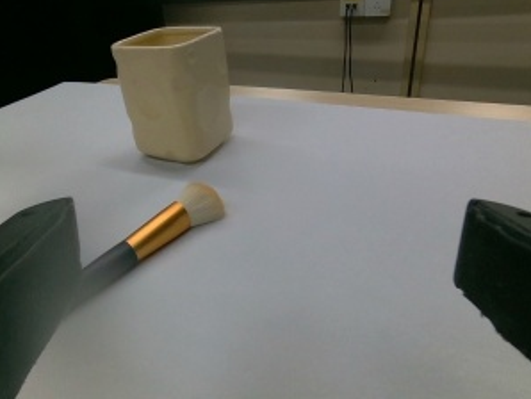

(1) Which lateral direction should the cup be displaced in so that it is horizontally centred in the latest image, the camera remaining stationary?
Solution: right
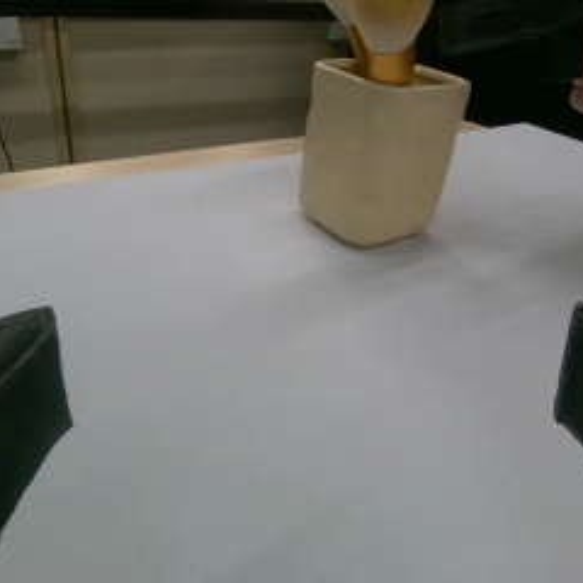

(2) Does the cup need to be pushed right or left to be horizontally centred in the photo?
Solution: left
